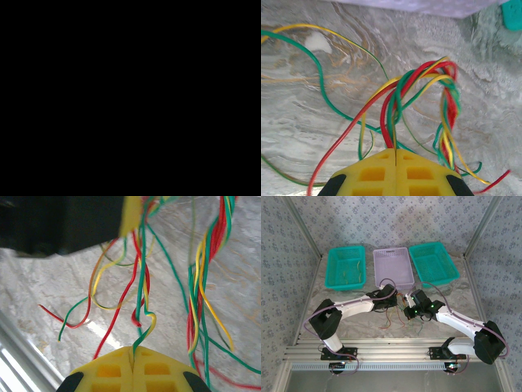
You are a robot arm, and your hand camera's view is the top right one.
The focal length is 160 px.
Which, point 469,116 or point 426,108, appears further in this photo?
point 469,116

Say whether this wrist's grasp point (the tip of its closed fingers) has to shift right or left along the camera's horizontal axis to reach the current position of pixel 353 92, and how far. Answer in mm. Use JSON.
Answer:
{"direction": "left", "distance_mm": 39}

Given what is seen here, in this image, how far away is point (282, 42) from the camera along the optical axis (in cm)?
12.7

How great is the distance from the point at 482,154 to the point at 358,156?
0.575 feet

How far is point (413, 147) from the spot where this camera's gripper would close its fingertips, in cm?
8.8

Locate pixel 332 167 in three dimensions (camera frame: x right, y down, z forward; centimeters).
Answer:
(-5.5, 6.3, 14.3)

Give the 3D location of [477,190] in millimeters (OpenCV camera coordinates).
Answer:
(115, 127, 217)

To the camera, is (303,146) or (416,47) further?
(416,47)

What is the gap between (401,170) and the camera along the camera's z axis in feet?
0.221

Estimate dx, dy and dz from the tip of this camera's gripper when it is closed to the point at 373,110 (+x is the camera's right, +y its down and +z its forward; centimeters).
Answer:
(-2.1, -2.3, 6.5)

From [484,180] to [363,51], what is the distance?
235mm

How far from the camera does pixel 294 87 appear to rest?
131mm

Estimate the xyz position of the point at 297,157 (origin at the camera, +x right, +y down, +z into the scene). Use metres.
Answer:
(-0.080, 0.049, 0.132)

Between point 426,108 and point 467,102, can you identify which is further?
point 467,102

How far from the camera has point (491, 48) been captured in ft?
0.750

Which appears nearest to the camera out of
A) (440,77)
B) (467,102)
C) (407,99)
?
(440,77)

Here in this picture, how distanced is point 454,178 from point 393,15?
0.522 ft

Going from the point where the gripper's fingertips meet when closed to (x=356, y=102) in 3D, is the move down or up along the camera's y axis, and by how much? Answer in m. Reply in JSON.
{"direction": "up", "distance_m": 0.030}

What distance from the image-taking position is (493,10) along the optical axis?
0.230 metres

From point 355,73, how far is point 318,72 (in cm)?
3.2

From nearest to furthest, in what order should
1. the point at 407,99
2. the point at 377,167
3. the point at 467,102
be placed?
the point at 377,167
the point at 407,99
the point at 467,102

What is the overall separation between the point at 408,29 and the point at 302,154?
15.7 centimetres

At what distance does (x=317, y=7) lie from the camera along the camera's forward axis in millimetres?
137

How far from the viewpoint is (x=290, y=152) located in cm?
13.0

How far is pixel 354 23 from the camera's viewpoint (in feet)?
0.493

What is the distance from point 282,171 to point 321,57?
3.90 inches

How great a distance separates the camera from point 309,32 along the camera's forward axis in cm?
13.5
